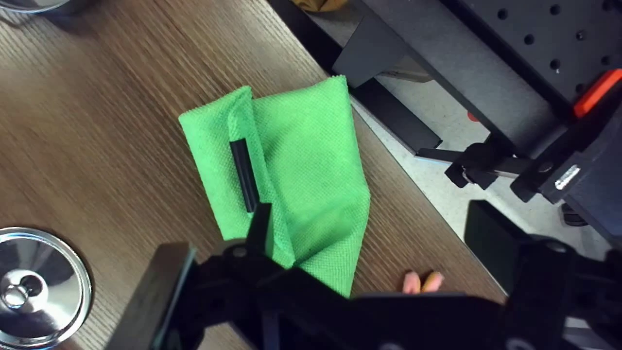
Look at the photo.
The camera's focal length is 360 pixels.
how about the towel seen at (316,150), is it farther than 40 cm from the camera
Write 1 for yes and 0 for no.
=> 0
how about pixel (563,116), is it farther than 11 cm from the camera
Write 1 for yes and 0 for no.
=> 1
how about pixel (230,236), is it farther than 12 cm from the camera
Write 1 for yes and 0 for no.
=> 1
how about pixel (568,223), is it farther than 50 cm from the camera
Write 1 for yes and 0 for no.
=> 1
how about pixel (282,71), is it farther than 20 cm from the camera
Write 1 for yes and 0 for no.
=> 1
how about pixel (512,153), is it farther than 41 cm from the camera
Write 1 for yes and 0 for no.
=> 0
